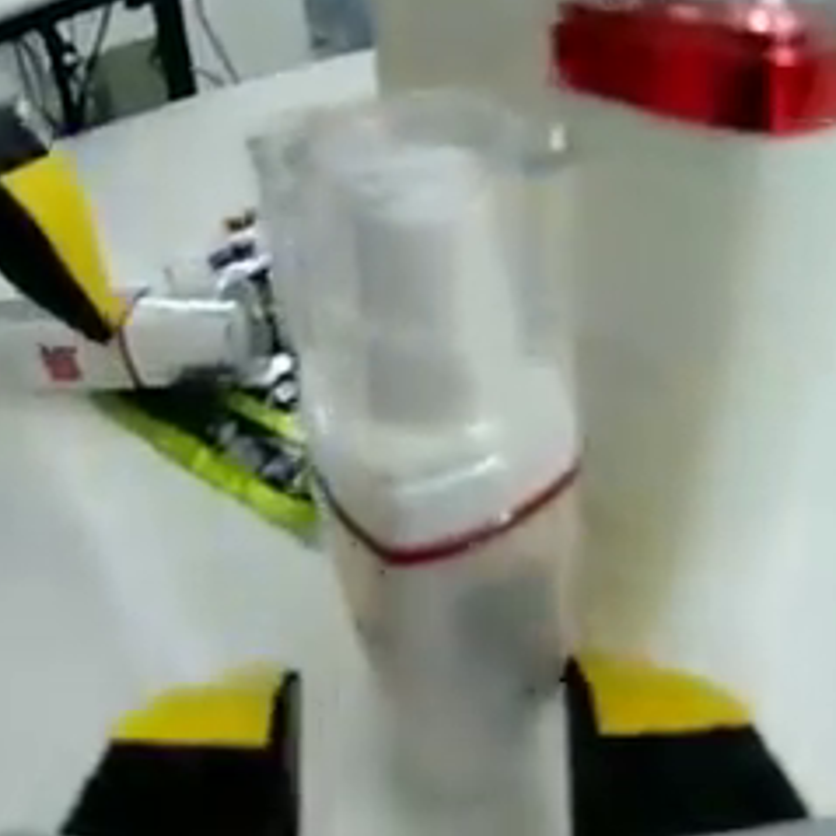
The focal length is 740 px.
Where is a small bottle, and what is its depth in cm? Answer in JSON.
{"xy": [414, 215], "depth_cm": 6.6}
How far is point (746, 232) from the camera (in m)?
0.076
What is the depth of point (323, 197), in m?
0.069
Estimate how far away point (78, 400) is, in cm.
23.9
